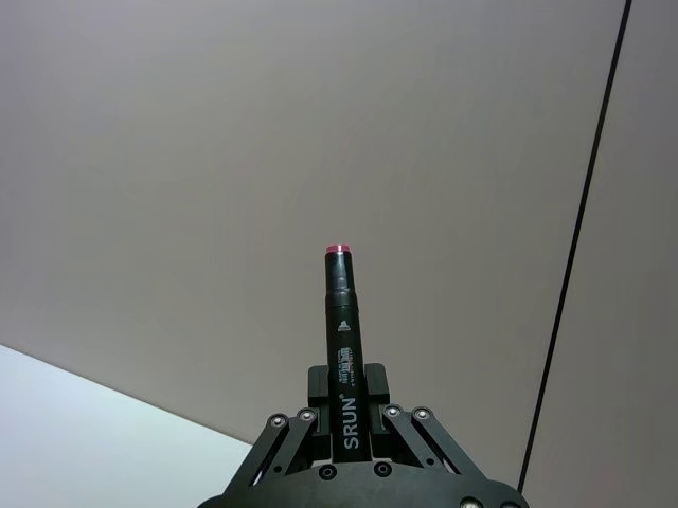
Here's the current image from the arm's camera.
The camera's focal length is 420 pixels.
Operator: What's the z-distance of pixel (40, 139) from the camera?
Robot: About 57.2 centimeters.
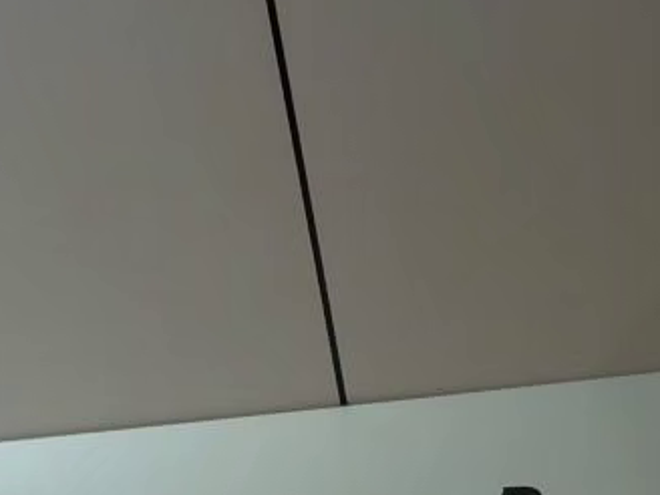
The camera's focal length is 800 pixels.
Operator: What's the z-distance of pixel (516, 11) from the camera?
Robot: About 38.8 centimeters.
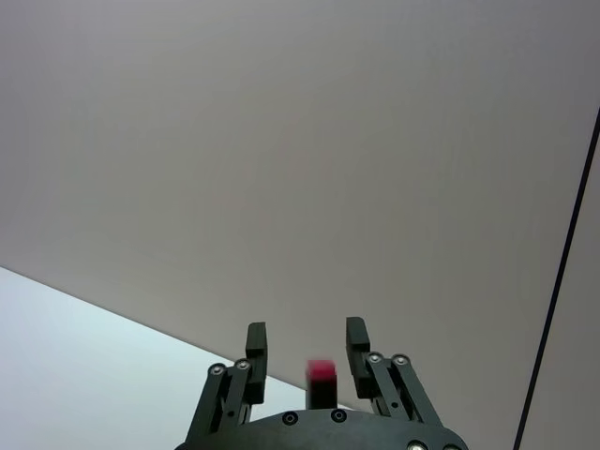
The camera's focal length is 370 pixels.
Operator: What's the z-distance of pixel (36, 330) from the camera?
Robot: About 47.7 centimeters.
